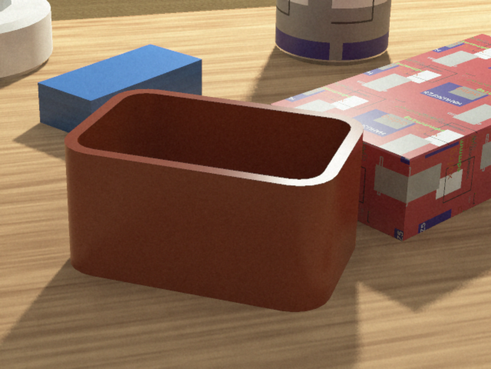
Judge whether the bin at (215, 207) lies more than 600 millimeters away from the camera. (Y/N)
N
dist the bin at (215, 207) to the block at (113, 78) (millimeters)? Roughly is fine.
203
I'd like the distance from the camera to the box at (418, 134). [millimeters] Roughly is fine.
524
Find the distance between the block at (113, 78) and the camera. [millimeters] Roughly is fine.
633
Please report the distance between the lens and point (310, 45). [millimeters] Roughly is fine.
723
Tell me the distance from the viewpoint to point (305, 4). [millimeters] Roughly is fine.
714
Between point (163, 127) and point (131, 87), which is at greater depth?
point (131, 87)
